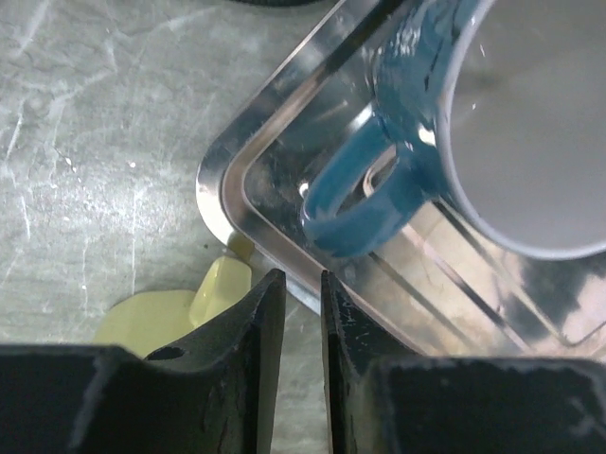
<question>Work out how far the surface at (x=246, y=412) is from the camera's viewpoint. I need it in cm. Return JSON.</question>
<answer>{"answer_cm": 7.6}</answer>
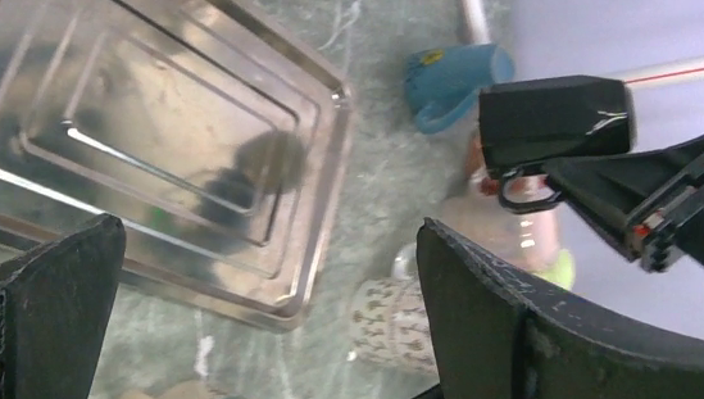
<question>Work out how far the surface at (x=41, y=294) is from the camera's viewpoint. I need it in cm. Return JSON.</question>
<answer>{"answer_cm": 9.7}</answer>
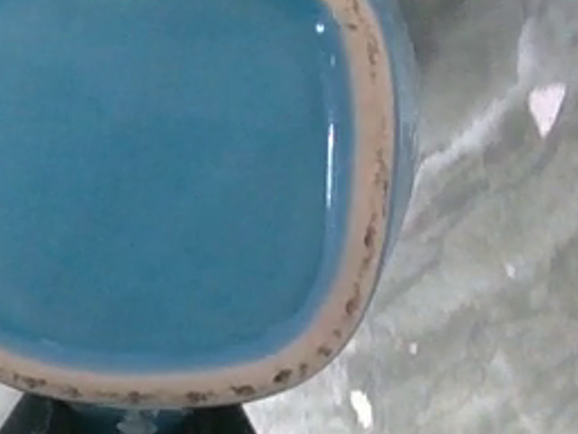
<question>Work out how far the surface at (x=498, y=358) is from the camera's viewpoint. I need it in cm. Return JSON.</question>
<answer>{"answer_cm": 21.5}</answer>
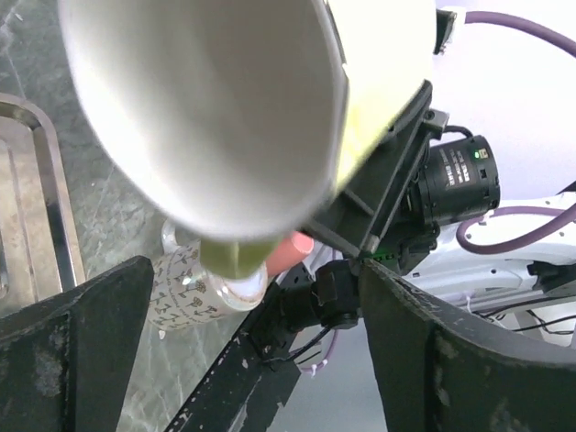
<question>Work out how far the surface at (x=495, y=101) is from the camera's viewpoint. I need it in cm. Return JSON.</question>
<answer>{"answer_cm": 64.0}</answer>
